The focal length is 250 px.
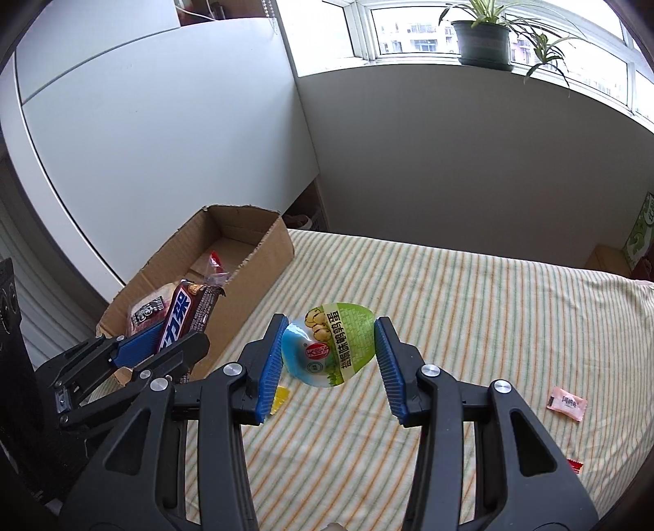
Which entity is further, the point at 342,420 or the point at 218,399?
the point at 342,420

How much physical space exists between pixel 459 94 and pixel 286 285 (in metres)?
0.553

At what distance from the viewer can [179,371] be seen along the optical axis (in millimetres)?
106

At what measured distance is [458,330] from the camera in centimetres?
20.1

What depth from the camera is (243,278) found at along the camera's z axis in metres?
0.237

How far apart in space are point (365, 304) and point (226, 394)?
0.195 metres

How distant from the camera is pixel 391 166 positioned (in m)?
0.645

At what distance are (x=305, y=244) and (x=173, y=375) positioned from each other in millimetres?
244

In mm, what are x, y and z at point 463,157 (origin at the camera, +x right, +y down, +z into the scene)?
(341, -252, 533)

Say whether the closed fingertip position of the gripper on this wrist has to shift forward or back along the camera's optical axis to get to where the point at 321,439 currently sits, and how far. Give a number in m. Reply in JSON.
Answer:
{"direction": "forward", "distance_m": 0.032}

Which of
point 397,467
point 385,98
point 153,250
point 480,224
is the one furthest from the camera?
point 480,224

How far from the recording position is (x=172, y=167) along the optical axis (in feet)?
1.117

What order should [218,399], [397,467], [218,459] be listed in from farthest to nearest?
1. [397,467]
2. [218,399]
3. [218,459]

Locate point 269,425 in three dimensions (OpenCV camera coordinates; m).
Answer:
(-0.050, 0.142, 0.175)

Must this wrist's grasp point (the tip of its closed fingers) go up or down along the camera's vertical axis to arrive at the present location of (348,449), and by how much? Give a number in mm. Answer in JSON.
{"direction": "down", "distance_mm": 110}

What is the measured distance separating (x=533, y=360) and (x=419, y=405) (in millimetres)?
186

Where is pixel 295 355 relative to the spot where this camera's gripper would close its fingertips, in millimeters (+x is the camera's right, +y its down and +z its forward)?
(-15, 7, -25)

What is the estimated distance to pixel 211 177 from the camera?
421mm

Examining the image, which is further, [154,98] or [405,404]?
[154,98]

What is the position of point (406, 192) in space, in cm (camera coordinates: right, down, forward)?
(22.4, -18.7, 68.4)

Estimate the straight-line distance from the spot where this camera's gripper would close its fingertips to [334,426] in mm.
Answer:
105

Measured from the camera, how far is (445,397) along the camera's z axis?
0.062 meters

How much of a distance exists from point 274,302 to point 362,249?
0.119 metres

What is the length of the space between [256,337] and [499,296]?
253 millimetres

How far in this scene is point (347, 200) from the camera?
31.35 inches

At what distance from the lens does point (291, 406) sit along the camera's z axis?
0.186m

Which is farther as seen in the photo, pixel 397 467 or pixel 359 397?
pixel 359 397
